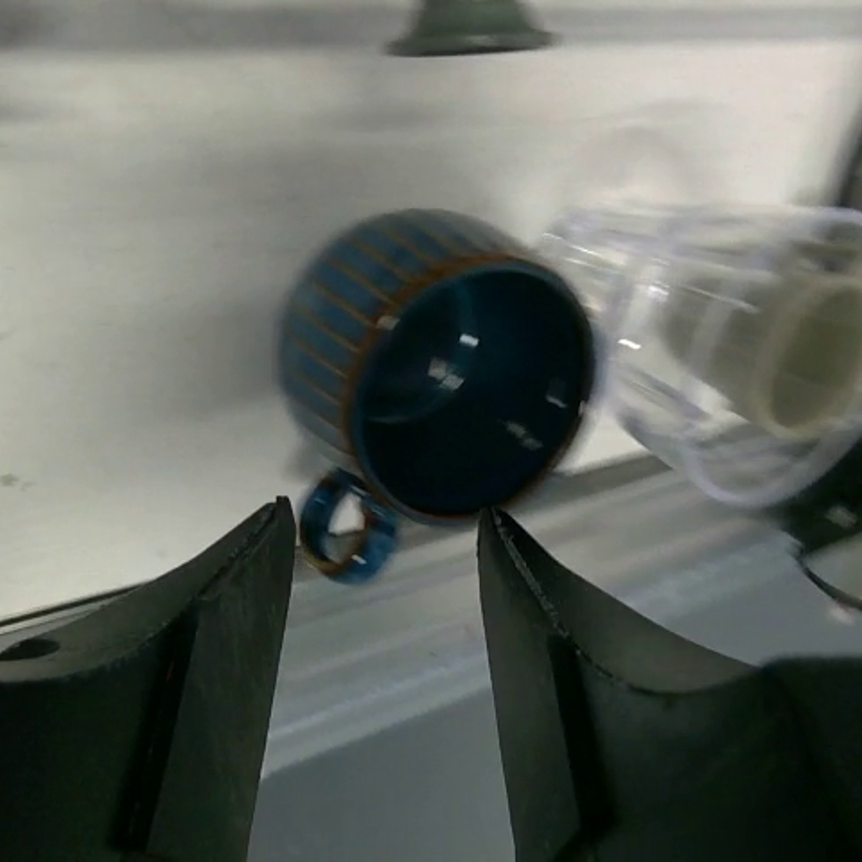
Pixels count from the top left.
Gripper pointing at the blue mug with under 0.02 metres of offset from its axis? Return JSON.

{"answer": false}

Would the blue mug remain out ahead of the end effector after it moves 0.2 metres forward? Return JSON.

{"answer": false}

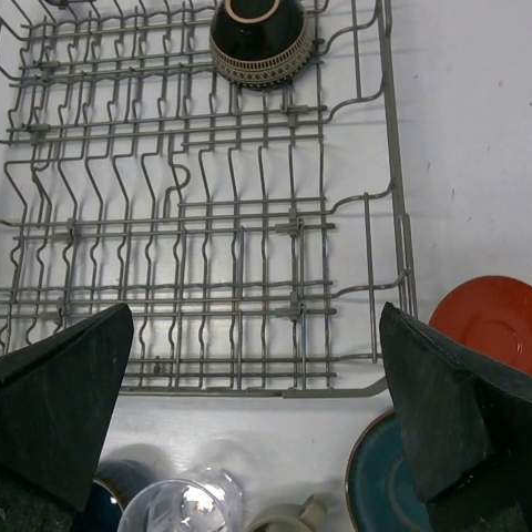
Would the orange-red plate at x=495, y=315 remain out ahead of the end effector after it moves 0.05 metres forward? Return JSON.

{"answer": true}

